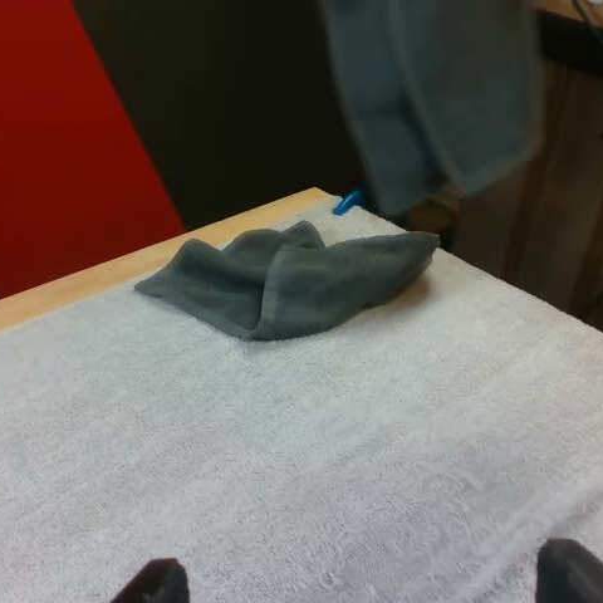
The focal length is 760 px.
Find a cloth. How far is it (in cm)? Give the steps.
Position in the image: (275, 285)
Opposite edges: (167, 301), (430, 258)
Apparent span = √((430 − 167)² + (301 − 258)²) = 266 px
Actual span ≈ 24.7 cm
Depth = focal length × actual span / apparent span = 760 × 24.7 / 266 = 70.6 cm
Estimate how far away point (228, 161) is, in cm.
131.3
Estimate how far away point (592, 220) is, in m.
1.47
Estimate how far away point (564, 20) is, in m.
1.21
